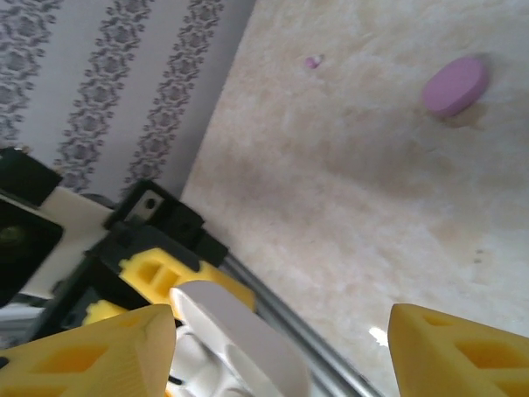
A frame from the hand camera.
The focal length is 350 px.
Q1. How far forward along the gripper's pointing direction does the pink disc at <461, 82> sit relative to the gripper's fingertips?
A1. The pink disc at <461, 82> is 10.3 in ahead.

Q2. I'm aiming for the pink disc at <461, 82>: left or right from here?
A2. Hmm, right.

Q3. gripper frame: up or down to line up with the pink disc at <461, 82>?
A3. Move the gripper up.

